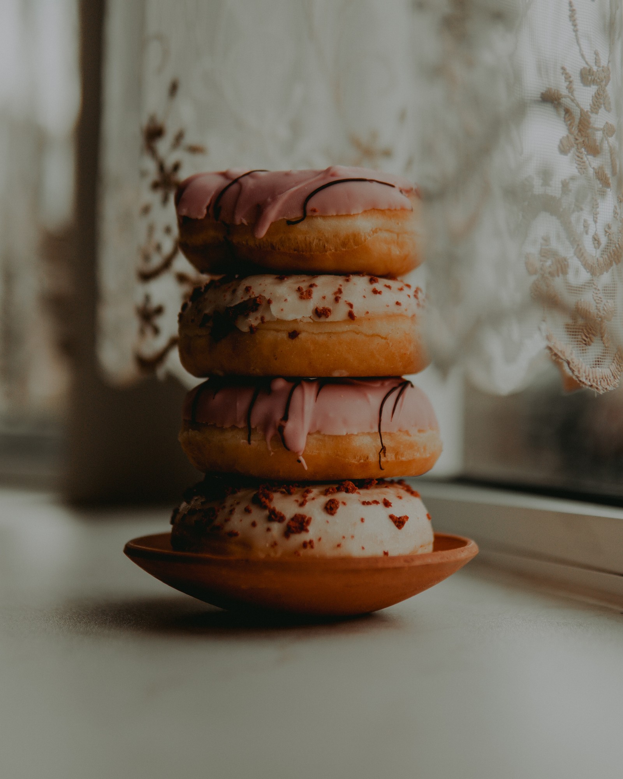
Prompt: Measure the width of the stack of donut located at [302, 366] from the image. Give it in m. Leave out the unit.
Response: 0.085

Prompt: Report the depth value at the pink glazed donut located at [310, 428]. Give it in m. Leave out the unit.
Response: 0.420

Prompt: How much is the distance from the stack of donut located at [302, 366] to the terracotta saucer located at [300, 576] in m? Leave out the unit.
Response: 0.074

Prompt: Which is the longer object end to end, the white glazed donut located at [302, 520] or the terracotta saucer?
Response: terracotta saucer

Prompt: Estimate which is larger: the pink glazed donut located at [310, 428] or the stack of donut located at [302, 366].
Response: stack of donut

